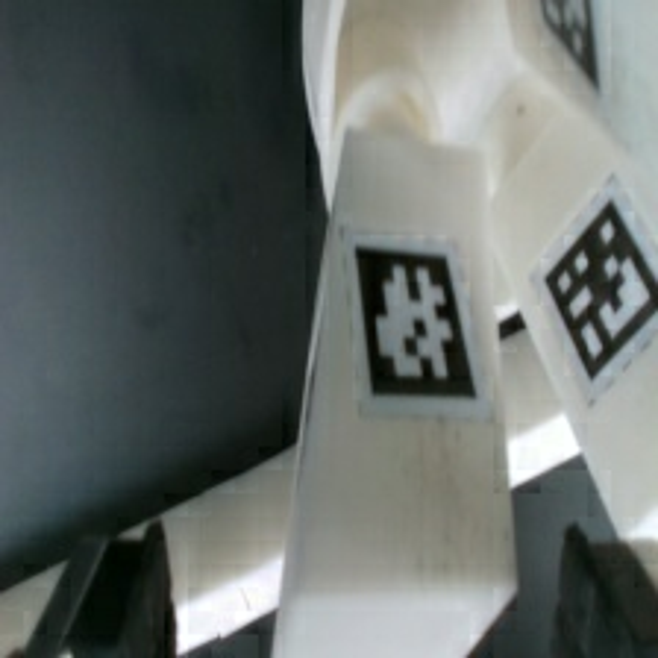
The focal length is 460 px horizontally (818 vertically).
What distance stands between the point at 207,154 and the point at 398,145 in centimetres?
7.4

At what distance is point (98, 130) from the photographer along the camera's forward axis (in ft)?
0.475

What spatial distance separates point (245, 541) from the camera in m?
0.201

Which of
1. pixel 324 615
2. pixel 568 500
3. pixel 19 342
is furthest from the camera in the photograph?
pixel 568 500

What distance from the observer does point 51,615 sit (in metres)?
0.067

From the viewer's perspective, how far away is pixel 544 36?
0.336ft

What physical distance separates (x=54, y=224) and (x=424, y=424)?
13.3 centimetres

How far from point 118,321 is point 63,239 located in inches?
0.99

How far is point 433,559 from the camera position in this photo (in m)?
0.072

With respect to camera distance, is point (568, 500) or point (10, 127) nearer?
point (10, 127)

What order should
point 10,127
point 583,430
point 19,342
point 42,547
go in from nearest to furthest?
1. point 583,430
2. point 10,127
3. point 19,342
4. point 42,547

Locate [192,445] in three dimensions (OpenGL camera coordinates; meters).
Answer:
(-0.062, -0.030, -0.203)

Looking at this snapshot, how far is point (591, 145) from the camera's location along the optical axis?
5.17 inches

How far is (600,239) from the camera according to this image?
125 millimetres

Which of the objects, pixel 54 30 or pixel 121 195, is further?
pixel 121 195

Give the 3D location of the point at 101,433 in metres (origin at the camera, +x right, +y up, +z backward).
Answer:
(-0.095, -0.025, -0.191)

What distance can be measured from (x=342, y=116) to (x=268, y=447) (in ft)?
0.375

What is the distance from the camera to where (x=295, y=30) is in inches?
5.67

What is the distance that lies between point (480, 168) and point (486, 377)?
0.117ft

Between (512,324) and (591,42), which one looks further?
(512,324)

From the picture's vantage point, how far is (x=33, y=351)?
6.70 inches

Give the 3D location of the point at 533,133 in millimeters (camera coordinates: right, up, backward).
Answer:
(63, 34, -146)
